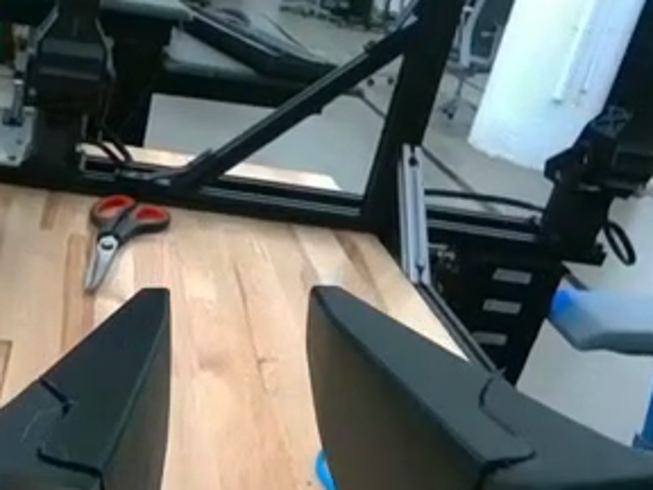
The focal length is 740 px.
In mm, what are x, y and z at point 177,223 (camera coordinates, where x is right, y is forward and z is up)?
(-146, 713, 21)

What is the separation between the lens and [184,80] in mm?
1106

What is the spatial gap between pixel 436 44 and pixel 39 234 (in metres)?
0.424

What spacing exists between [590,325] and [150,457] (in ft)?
2.790

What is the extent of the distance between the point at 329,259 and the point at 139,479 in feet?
2.156

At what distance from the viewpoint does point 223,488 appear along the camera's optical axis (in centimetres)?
41.2

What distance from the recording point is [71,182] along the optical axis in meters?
0.711

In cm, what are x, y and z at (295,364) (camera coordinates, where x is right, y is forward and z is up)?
(-2.4, 54.7, -8.6)

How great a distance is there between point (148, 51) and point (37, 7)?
0.596 ft

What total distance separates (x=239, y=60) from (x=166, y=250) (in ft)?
1.989

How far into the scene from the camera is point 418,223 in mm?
766

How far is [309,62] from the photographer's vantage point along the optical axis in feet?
3.741

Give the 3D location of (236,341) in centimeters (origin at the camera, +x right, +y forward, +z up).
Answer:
(-6.8, 55.1, -7.1)

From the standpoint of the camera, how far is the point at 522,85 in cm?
390.4

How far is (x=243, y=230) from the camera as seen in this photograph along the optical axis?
73.8 cm

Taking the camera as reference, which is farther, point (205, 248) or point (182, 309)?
point (205, 248)

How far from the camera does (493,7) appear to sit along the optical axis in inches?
172.81

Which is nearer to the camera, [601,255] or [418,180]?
[418,180]

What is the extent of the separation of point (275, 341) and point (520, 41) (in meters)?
3.609

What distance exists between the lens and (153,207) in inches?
28.19

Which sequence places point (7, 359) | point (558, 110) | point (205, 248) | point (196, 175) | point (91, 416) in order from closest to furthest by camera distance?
point (91, 416) → point (7, 359) → point (205, 248) → point (196, 175) → point (558, 110)

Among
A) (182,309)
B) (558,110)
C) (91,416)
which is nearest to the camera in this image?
(91,416)

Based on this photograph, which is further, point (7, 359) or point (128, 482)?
point (7, 359)
